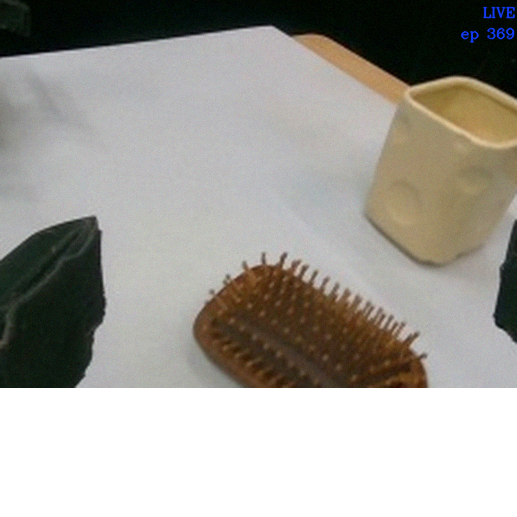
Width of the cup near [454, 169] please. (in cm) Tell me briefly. My estimate is 9.9 centimeters.
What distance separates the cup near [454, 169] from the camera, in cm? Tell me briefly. The camera is 29.7 centimeters from the cup near [454, 169].
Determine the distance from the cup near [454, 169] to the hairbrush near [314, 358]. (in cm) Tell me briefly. Roughly 14.7 centimeters in a straight line.
